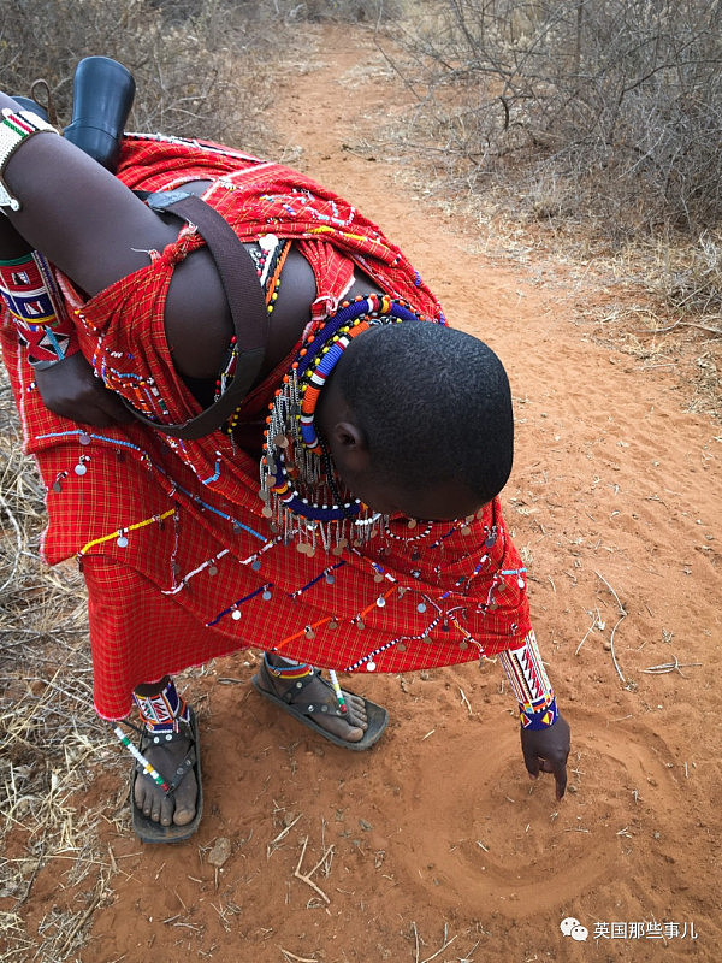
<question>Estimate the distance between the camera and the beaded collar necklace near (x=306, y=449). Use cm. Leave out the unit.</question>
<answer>92.5</answer>
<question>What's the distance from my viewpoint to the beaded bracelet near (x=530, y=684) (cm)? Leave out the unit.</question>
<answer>106.9</answer>
